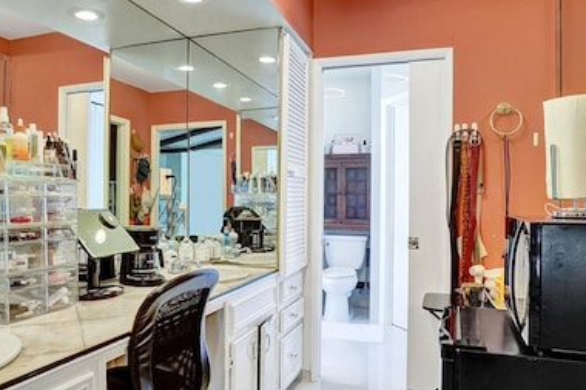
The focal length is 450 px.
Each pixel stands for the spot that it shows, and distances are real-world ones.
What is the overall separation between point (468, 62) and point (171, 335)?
2412 mm

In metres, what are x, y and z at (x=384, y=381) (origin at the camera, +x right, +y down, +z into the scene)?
(0.62, 1.27, 3.10)

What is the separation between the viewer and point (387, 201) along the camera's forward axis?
14.1 ft

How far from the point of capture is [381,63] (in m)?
3.06

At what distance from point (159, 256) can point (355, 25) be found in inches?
77.7

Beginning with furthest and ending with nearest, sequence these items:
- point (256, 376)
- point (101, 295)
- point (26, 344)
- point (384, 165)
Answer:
point (384, 165) → point (256, 376) → point (101, 295) → point (26, 344)

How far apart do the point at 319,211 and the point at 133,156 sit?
1305 millimetres

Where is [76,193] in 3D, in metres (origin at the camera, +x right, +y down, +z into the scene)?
(-0.92, -0.01, 1.86)

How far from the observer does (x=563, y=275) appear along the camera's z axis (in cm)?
106

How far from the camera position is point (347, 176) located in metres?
5.17

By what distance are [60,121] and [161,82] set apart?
2.67 ft

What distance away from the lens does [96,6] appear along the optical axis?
81.3 inches

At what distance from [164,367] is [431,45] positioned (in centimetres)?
248

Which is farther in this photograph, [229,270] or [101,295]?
[229,270]

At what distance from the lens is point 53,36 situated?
1.83 meters

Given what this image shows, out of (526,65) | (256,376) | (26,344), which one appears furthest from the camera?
(526,65)

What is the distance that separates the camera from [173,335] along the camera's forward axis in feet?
5.11

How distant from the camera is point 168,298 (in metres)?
1.42

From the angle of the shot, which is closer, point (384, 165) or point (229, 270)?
point (229, 270)

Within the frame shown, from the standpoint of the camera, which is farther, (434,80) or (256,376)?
(434,80)

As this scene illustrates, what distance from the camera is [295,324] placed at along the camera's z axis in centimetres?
290

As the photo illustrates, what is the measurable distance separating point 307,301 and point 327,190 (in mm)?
2302

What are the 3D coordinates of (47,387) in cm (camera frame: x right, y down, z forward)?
(-60, 47, 106)
